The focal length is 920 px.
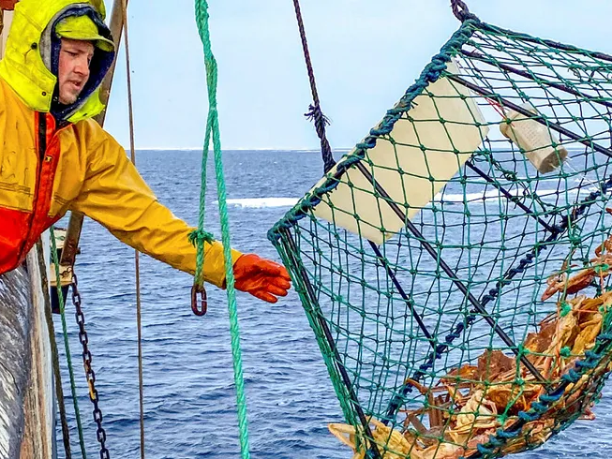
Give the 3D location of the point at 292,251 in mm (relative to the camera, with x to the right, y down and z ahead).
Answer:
(-45, 76, 3199)

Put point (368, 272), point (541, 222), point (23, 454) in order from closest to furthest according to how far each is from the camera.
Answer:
point (23, 454)
point (541, 222)
point (368, 272)

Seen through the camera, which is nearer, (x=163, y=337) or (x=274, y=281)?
(x=274, y=281)

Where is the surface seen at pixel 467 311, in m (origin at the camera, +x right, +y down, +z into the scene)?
(0.55, 0.28, 3.11)

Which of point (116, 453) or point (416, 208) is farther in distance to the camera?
point (116, 453)

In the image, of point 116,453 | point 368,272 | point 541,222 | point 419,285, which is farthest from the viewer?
point 368,272

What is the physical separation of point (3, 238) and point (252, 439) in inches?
440

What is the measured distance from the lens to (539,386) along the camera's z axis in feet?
9.90

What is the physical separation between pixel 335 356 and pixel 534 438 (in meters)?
0.72

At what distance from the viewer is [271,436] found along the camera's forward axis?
1410 centimetres

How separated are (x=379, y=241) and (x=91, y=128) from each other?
47.1 inches

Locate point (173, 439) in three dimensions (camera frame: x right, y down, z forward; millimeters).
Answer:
(-1959, 3126, 13848)

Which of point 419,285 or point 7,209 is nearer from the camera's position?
point 7,209

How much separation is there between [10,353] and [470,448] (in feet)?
4.84

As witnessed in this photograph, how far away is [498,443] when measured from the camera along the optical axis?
285cm

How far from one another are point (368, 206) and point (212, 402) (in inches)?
519

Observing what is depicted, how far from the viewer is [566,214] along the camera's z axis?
3.51 meters

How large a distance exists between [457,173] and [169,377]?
14885 mm

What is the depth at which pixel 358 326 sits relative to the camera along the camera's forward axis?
15.7 m

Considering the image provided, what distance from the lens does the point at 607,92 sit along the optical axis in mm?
3421

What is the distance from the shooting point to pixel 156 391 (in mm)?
16794

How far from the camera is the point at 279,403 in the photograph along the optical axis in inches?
635

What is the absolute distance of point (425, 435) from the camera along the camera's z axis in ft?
10.3
